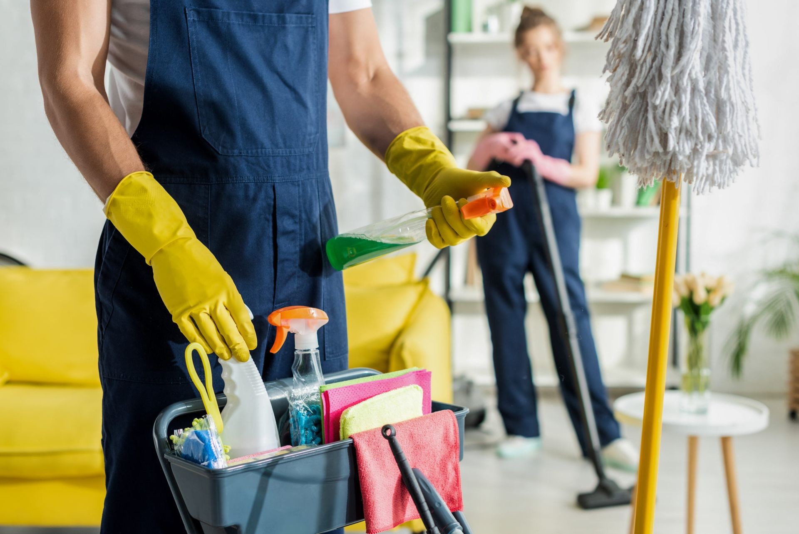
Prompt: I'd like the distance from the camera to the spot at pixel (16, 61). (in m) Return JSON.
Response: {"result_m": 3.631}

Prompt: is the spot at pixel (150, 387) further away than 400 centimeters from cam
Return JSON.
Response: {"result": false}

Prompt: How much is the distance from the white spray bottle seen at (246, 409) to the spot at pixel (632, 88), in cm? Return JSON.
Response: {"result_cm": 66.4}

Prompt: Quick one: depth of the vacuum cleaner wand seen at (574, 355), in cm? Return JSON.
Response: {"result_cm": 308.5}

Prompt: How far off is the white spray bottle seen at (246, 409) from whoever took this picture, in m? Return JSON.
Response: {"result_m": 1.526}

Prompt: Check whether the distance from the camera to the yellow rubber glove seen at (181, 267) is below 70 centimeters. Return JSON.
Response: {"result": false}

